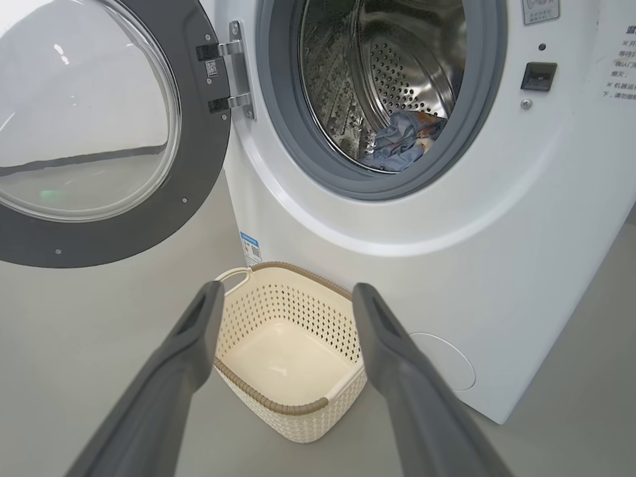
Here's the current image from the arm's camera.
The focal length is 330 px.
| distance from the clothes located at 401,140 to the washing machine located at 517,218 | 29.2 cm |
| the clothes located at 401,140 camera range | 56.5 cm |
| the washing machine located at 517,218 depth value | 31.6 cm |
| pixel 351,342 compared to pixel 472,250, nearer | pixel 472,250 |
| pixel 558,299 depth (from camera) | 32.6 cm |
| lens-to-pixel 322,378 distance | 54.5 cm |
